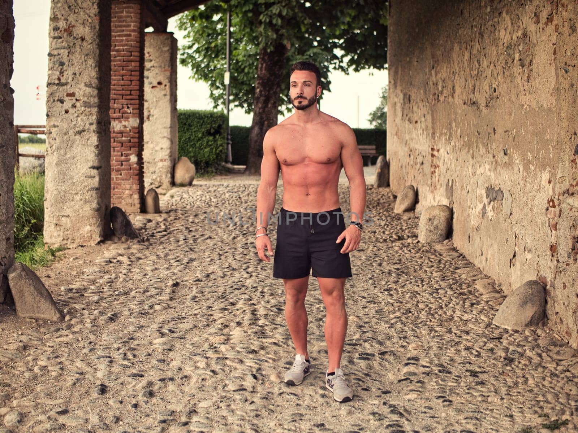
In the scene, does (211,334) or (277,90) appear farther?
(277,90)

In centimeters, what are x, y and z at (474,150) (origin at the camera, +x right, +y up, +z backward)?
(204, 72, -693)

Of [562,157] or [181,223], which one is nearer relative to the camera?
[562,157]

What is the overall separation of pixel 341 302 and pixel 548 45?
9.33ft

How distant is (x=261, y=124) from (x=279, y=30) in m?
2.78

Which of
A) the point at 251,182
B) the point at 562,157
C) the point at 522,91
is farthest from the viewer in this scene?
the point at 251,182

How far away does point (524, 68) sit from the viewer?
5402mm

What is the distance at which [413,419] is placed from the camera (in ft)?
11.2

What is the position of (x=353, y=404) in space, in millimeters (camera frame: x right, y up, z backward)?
(362, -1065, -3566)

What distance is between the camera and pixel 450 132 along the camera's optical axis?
8.02 meters

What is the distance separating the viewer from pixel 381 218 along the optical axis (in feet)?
32.3

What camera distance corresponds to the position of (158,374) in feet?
13.0

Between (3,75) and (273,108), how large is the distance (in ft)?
40.4

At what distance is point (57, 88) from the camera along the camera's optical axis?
25.1 ft

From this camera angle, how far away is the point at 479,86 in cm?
675

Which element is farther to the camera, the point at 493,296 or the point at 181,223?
the point at 181,223

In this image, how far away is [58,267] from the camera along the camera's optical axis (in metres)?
6.77

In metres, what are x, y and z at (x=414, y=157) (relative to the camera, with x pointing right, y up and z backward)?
(2.07, 0.98, -10.42)

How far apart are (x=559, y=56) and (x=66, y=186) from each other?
566 centimetres

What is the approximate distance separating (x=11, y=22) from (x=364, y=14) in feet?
39.9

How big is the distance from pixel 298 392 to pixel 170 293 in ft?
8.26

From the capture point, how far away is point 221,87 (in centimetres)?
2508

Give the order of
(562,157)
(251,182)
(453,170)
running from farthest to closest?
(251,182) → (453,170) → (562,157)
